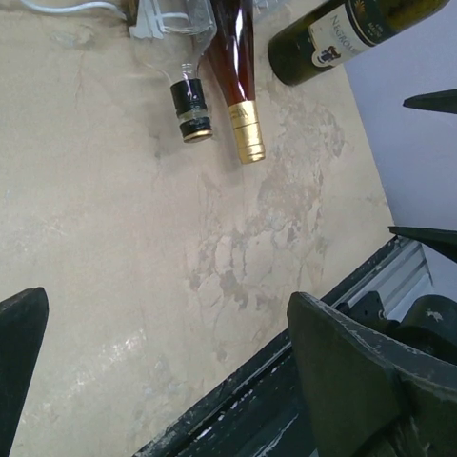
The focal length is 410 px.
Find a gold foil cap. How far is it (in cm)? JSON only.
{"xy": [245, 109], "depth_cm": 43.2}
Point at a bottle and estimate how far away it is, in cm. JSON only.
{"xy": [348, 26], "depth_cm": 45.9}
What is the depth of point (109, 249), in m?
0.36
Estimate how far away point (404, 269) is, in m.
0.69
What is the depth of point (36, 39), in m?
0.35
